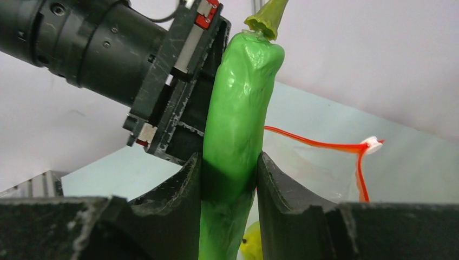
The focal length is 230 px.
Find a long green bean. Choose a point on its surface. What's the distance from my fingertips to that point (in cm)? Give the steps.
Where the fingertips would meet: at (230, 157), depth ≈ 14.9 cm
Long green bean: at (238, 119), depth ≈ 11.6 cm
Forward = object depth - fingertip depth = 11.6 - 14.9 = -3.3 cm
Right of the fingertips ≈ 0.4 cm
Down from the fingertips ≈ -2.3 cm
Distance = √(forward² + right² + down²) = √((-3.3)² + 0.4² + (-2.3)²) = 4.0 cm
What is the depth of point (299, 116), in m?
0.64
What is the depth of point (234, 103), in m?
0.12
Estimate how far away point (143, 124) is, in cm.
12.1
